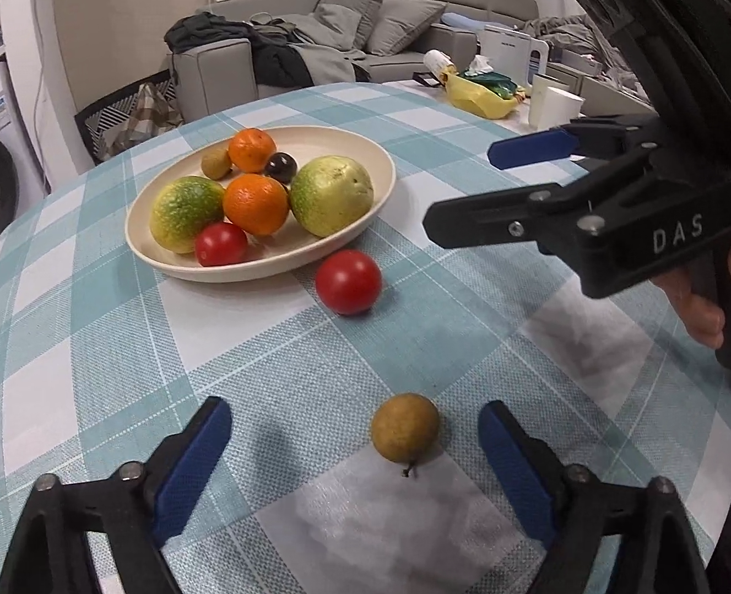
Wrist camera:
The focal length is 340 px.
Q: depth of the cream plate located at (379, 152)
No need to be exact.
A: Roughly 10 inches from the viewpoint.
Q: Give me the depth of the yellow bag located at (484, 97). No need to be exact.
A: Its depth is about 24 inches.
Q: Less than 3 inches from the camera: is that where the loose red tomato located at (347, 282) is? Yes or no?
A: No.
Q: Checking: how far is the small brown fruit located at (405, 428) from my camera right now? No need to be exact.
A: 4 inches, roughly.
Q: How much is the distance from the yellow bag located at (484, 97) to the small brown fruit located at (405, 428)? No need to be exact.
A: Somewhere around 29 inches.
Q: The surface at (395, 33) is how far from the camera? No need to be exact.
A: 49 inches, roughly.
